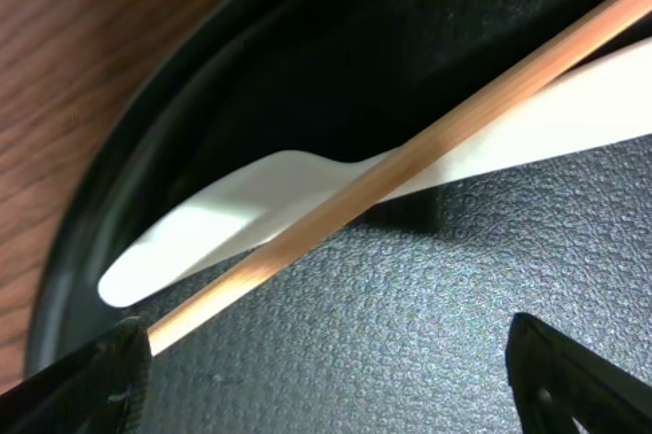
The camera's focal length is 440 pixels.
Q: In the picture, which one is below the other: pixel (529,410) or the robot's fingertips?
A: Pixel (529,410)
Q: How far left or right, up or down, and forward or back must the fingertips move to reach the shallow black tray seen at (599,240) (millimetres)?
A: Right by 75 mm / up by 10 mm / forward by 31 mm
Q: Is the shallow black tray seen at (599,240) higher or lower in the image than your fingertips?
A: Higher
